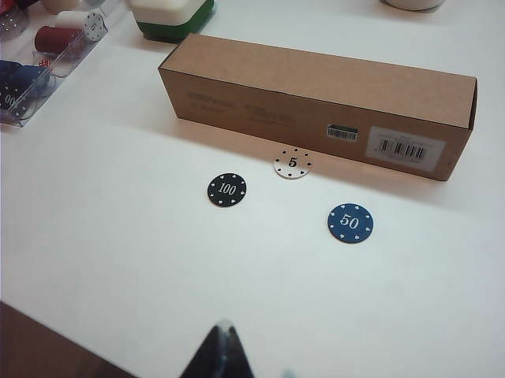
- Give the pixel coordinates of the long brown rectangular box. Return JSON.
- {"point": [316, 99]}
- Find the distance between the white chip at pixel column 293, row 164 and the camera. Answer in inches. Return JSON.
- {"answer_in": 14.0}
